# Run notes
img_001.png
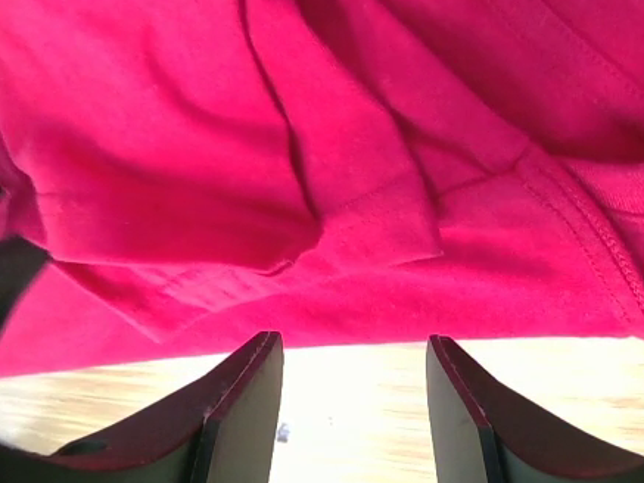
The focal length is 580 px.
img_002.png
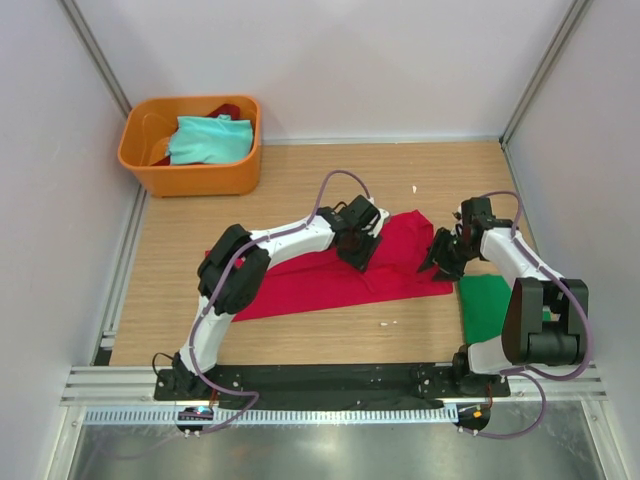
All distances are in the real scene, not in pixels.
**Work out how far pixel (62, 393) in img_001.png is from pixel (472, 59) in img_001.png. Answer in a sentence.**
Between pixel (62, 393) in img_001.png and pixel (472, 59) in img_001.png, the distance is 15.1 inches.

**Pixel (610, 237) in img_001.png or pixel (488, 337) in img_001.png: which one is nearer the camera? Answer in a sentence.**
Between pixel (610, 237) in img_001.png and pixel (488, 337) in img_001.png, the one that comes first in depth is pixel (610, 237) in img_001.png.

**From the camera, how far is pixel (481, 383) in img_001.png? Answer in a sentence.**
Looking through the camera, pixel (481, 383) in img_001.png is about 4.0 inches away.

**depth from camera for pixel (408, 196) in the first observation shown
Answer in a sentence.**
Pixel (408, 196) in the first observation shown is at a depth of 6.0 inches.

